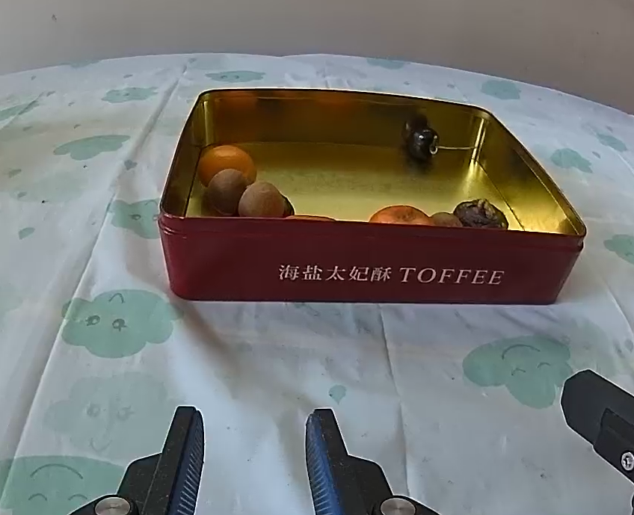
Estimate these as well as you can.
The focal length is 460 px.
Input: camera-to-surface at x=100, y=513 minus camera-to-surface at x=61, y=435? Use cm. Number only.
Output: -9.9
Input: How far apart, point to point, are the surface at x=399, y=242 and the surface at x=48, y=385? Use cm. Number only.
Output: 18.1
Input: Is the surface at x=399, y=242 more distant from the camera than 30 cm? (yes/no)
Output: no
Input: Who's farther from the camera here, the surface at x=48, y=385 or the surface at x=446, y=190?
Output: surface at x=446, y=190
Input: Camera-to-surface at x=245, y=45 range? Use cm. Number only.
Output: 67.7
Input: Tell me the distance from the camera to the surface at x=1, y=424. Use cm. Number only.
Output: 16.3
